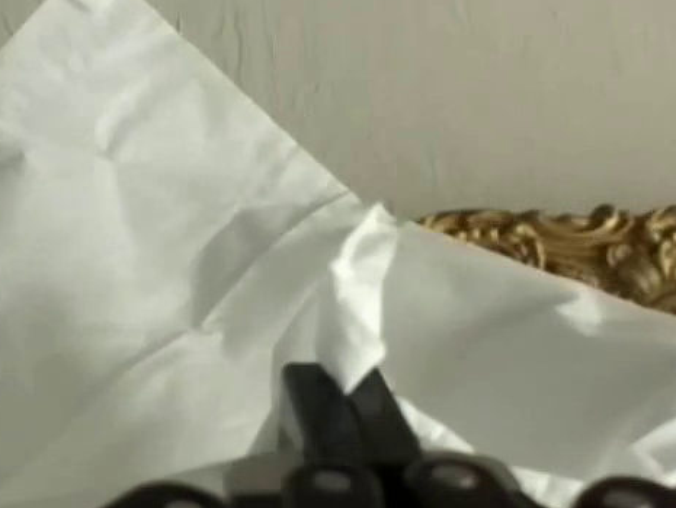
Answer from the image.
What's the camera depth reading for the tissue at <112, 248> (cm)?
about 17.7 centimetres
Give me the depth of point <205, 272>. Report lengths in cm.
about 17.6 centimetres
Which is the closer of the two, point <593, 192> or point <378, 479>?
point <378, 479>
Along the viewing direction, how far away is point <314, 428> (cm)?
about 14.7 centimetres
